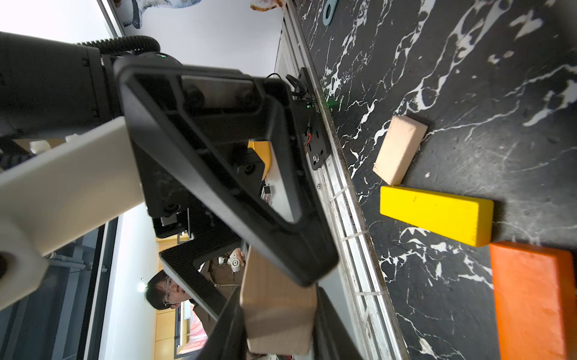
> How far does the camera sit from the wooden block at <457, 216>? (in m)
0.15 m.
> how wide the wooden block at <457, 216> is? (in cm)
3 cm.
